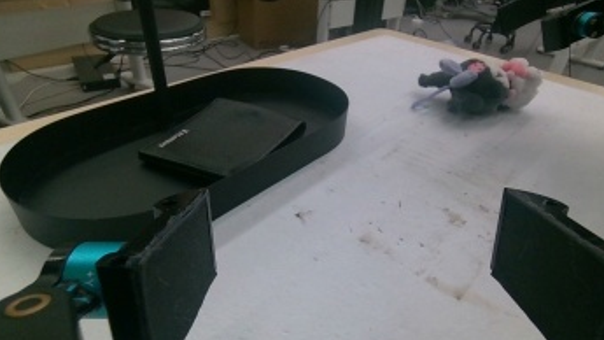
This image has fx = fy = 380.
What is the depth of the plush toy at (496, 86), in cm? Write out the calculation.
True size ≈ 11.3 cm
Edge pixels: (438, 88), (537, 85)
Size in the image = √((537 − 438)² + (88 − 85)²) = 99 px
Distance = focal length × true size / size in the image = 380 × 11.3 / 99 = 43.4 cm
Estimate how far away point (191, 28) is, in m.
1.020
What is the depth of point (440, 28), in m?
2.762
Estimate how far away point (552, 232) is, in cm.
8.3
